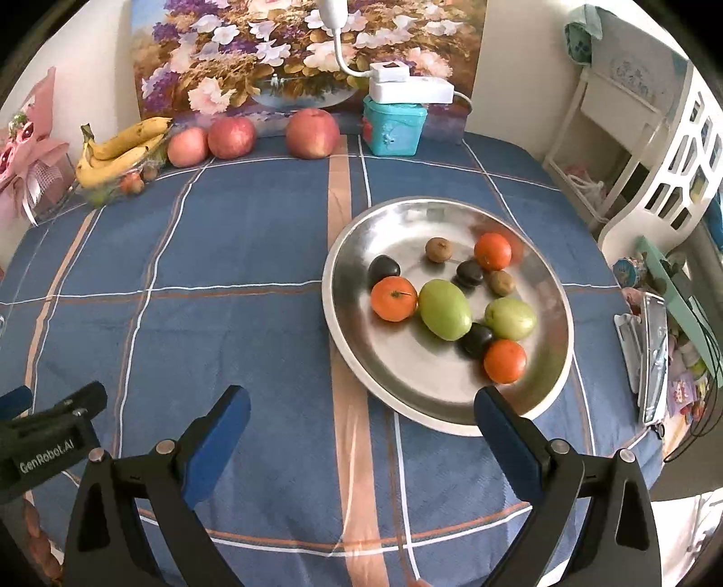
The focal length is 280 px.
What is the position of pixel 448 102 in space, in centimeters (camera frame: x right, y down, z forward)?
(12.3, -28.9, 29.2)

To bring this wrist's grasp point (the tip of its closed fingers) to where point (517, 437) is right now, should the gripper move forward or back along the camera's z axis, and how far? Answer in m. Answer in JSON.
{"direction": "back", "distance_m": 0.061}

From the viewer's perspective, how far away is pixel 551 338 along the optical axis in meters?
0.213

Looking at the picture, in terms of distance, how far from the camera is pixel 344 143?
0.370m

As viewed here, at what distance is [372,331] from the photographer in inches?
8.58

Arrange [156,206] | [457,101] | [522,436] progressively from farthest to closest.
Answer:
1. [457,101]
2. [156,206]
3. [522,436]

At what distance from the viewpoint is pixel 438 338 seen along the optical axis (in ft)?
0.724

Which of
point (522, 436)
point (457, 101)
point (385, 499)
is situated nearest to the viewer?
point (522, 436)

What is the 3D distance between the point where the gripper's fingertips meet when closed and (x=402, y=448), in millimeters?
81

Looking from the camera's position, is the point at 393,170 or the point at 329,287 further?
the point at 393,170

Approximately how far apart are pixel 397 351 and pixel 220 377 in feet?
0.456

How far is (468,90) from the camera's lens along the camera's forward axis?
0.323 metres

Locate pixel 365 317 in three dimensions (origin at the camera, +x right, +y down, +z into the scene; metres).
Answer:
(0.004, 0.006, 0.223)

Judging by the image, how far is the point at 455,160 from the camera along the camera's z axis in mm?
372

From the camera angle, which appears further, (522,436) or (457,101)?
(457,101)

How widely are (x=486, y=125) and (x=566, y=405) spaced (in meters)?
0.529

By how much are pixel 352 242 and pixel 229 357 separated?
0.139 metres

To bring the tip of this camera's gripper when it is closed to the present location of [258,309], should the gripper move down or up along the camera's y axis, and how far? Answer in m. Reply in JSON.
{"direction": "up", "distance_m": 0.037}

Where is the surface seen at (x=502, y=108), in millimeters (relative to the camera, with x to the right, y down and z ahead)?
(286, -407, 393)

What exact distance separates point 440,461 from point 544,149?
2.176ft

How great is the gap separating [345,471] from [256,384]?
89mm

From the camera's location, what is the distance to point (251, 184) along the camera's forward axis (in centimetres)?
29.9

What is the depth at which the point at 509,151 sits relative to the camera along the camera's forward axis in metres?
0.431

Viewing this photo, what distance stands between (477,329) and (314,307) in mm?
132

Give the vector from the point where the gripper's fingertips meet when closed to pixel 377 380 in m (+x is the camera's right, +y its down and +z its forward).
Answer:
(0.010, 0.009, 0.047)

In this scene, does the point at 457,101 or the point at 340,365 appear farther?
the point at 457,101

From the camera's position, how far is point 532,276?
0.801ft
